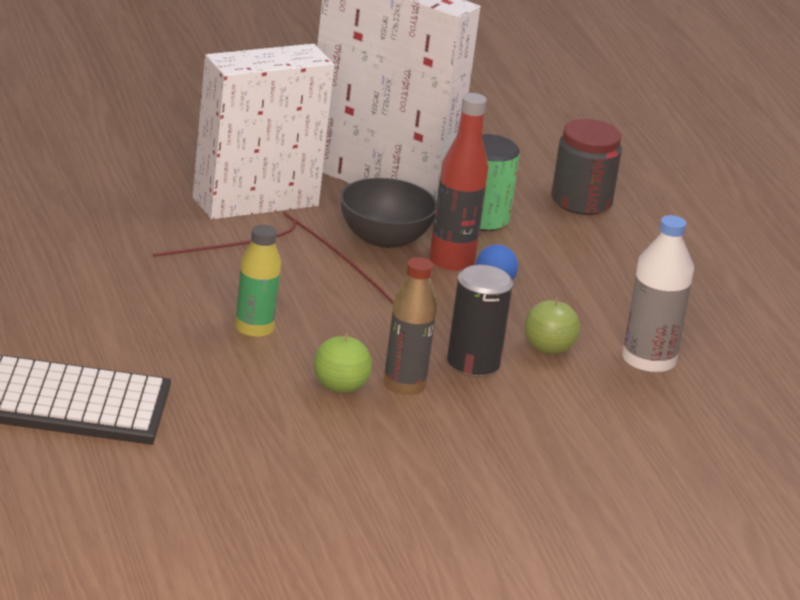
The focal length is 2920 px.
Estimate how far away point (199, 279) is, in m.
3.64
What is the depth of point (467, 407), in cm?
344.5
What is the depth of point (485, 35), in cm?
438.8
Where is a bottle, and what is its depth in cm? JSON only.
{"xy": [258, 283], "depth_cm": 349.7}
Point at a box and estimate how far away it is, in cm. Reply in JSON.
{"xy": [395, 85], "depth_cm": 381.1}
